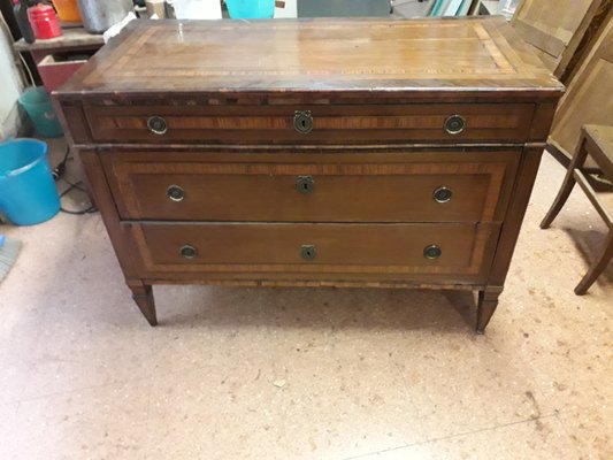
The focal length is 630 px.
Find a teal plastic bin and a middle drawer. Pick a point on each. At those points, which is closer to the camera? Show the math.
Teal plastic bin: at (40, 112), depth ≈ 280.6 cm
Middle drawer: at (318, 190), depth ≈ 159.0 cm
Depths: 159.0 < 280.6
Closer: middle drawer
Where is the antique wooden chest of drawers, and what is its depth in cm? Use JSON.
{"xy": [314, 152], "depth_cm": 152.0}
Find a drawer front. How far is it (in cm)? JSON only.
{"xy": [314, 124], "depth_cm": 147.3}
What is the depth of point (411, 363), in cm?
183.0
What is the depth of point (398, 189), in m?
1.578
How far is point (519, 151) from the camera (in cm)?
149.0
